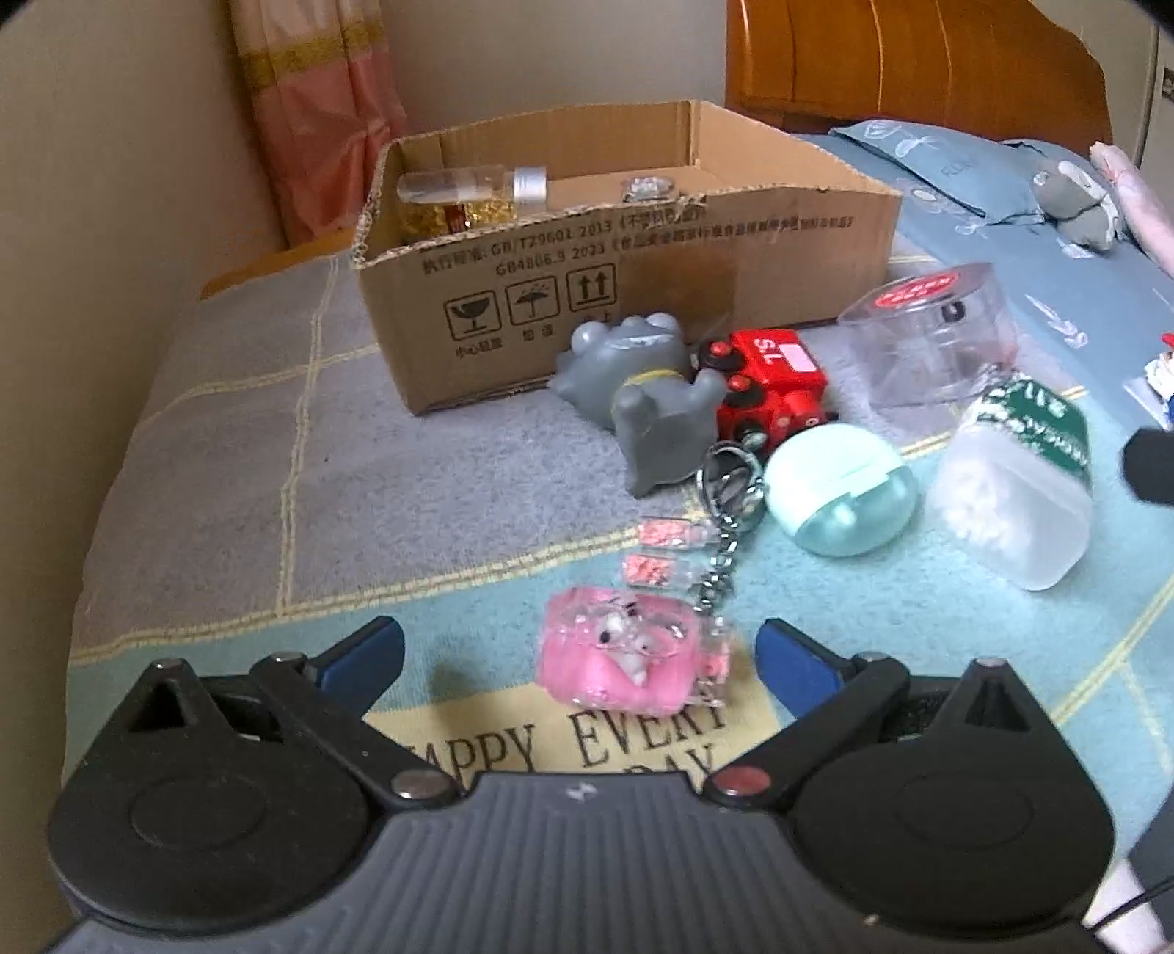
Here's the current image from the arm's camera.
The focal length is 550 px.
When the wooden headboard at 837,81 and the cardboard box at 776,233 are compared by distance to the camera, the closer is the cardboard box.
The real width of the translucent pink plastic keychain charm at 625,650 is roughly 3 centimetres.
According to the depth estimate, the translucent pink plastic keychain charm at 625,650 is 13 centimetres from the camera.
